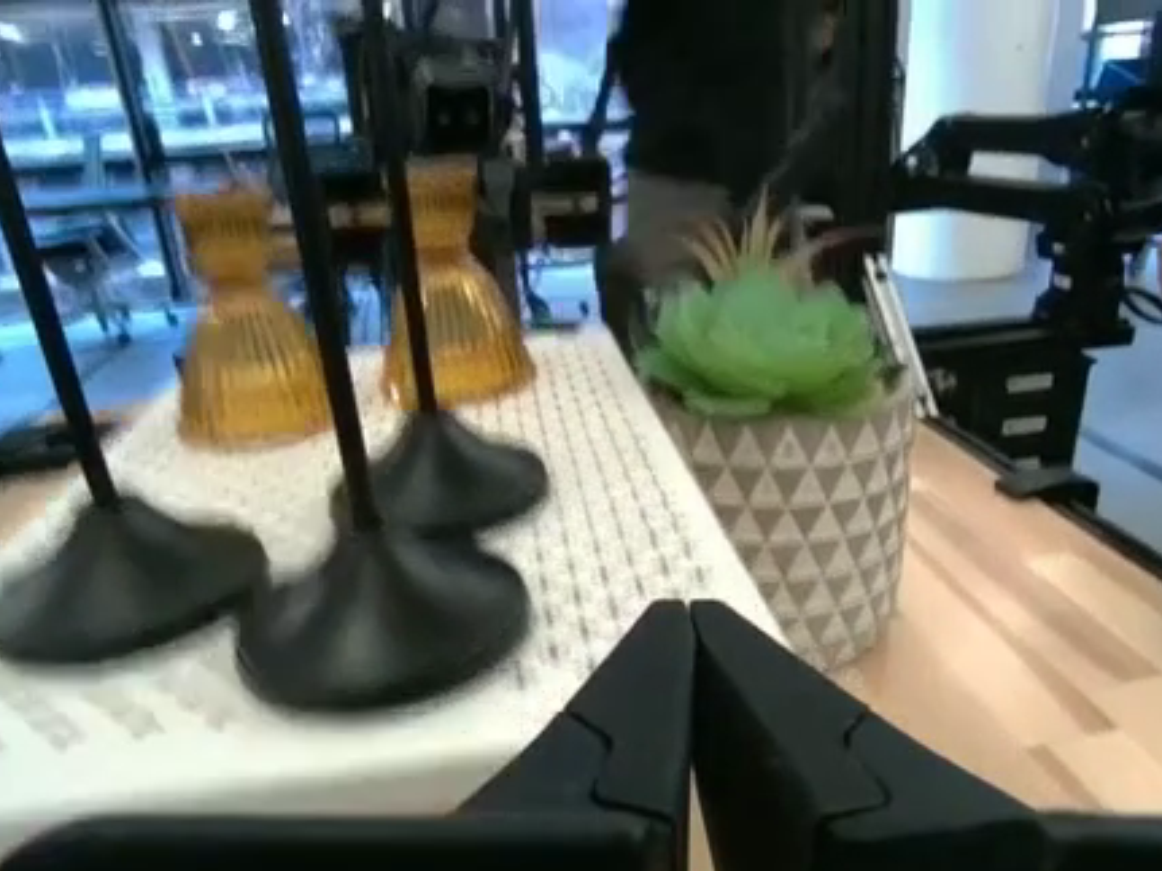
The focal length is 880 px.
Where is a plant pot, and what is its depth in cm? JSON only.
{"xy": [807, 481], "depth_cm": 37.6}
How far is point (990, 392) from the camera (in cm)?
86.4
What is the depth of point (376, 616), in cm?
18.9
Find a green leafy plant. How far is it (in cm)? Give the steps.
Position in the image: (758, 351)
Endpoints: (659, 311), (864, 311)
Size in pixels = 864 - 659 = 205 px
Real size: about 9.2 cm
Depth = focal length * real size / size in pixels = 880 * 9.2 / 205 = 39.5 cm
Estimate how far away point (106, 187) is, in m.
4.07
